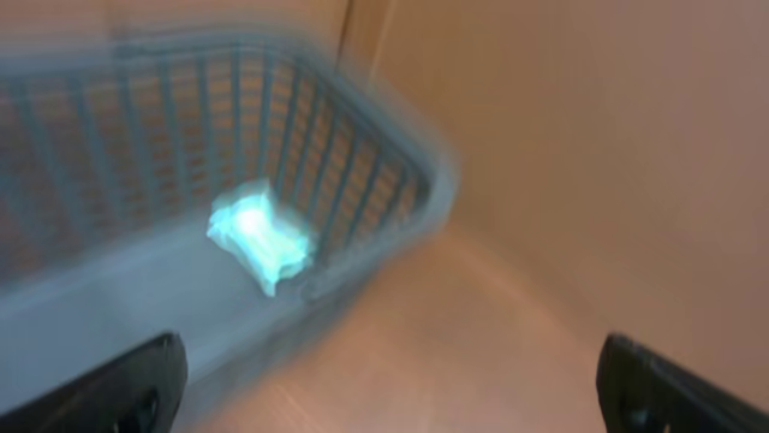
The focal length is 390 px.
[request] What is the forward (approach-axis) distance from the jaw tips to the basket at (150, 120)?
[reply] around 12.7 inches
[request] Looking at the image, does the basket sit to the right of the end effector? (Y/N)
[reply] N
